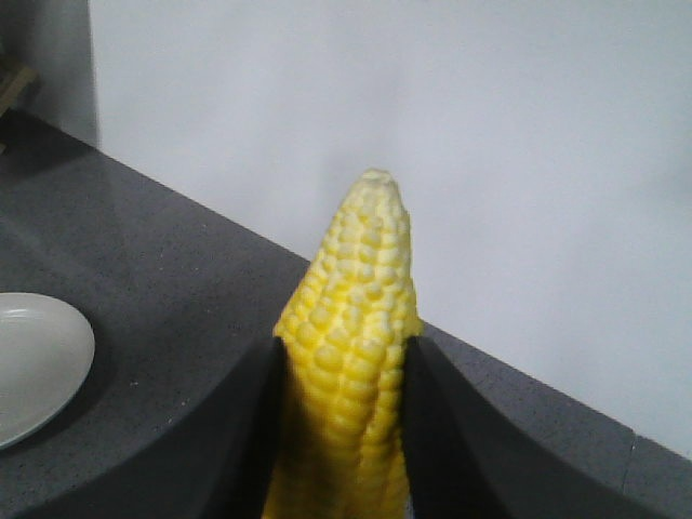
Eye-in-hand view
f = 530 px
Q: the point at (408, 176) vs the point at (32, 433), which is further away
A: The point at (408, 176)
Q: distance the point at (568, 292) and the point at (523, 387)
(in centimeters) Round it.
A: Approximately 12 centimeters
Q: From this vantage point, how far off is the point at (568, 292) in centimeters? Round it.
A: Approximately 51 centimeters
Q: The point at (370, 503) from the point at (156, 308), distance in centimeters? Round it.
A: Approximately 56 centimeters
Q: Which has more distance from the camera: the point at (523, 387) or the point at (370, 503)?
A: The point at (523, 387)
